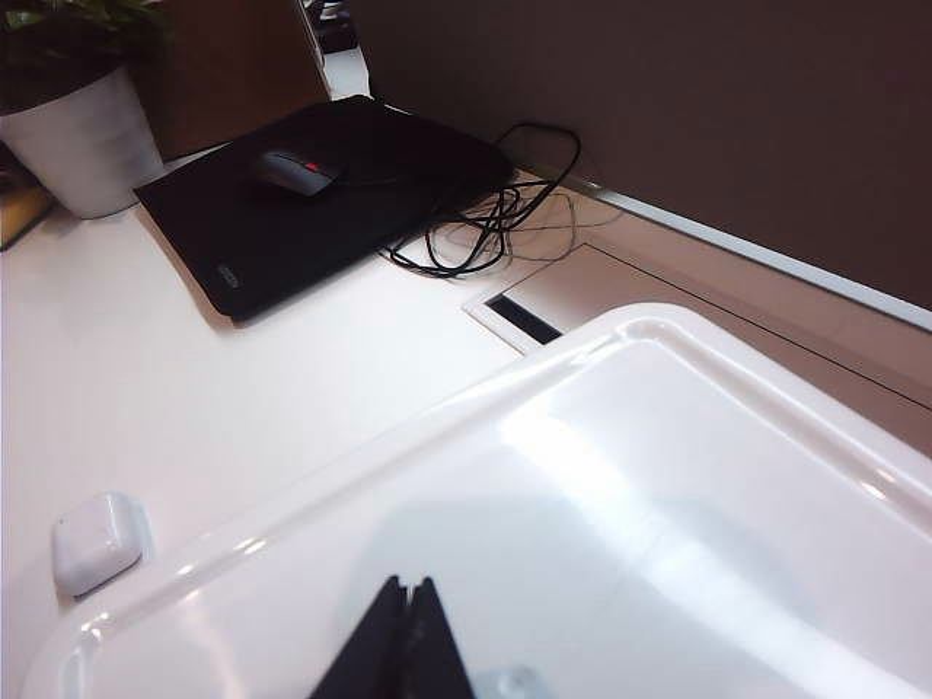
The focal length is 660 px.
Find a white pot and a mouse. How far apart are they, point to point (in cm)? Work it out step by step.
White pot: pixel (85, 141), depth ≈ 65.2 cm
Mouse: pixel (283, 168), depth ≈ 56.2 cm
Difference across the image ≈ 22.5 cm
Depth difference = 65.2 - 56.2 = 9.0 cm
Total distance = sqrt(difference across the image^2 + depth difference^2) = sqrt(22.5^2 + 9.0^2) = 24.2 cm
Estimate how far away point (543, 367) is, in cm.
35.0
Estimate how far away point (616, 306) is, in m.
0.389
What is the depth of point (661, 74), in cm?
39.6
